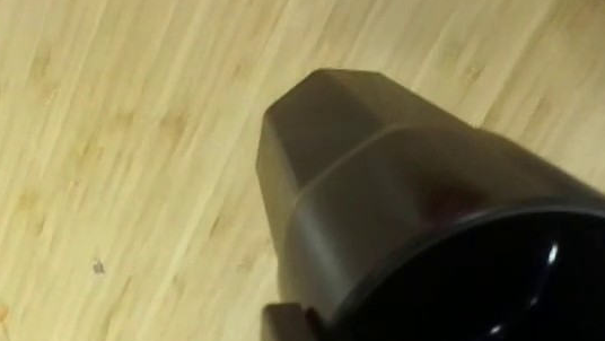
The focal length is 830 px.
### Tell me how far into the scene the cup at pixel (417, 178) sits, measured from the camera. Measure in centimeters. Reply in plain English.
The cup at pixel (417, 178) sits 16.9cm from the camera.

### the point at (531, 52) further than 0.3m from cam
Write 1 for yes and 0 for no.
1

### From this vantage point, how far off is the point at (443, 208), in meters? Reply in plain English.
The distance from the camera to the point at (443, 208) is 0.156m.

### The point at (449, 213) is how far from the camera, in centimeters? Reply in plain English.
The estimated depth of the point at (449, 213) from the camera is 15.3cm.

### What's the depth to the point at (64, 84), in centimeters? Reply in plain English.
The range from the camera to the point at (64, 84) is 39.5cm.

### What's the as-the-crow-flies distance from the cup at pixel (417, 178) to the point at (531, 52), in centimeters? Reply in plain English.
The actual distance between the cup at pixel (417, 178) and the point at (531, 52) is close to 30.6cm.

